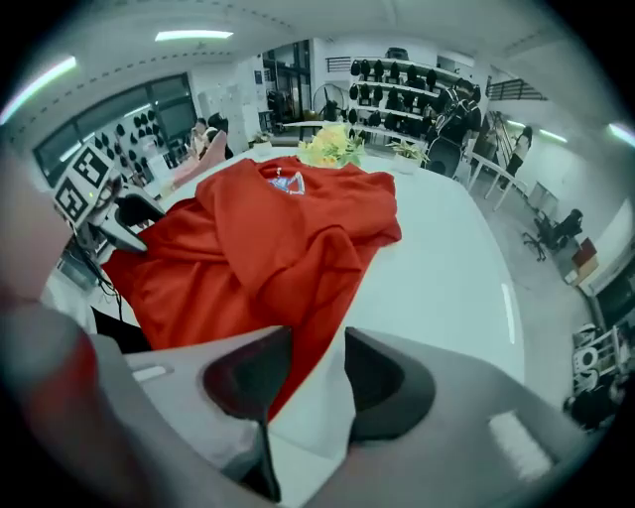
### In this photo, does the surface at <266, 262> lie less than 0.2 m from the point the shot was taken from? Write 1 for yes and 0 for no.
1

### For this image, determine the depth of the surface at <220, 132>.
It's roughly 1.14 m from the lens.

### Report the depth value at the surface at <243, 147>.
Maybe 3.34 m.

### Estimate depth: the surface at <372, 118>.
Around 1.87 m.

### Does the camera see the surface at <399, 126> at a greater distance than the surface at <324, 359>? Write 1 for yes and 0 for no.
1

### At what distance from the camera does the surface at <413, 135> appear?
Looks like 1.86 m.

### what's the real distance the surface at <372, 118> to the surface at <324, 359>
3.05 m

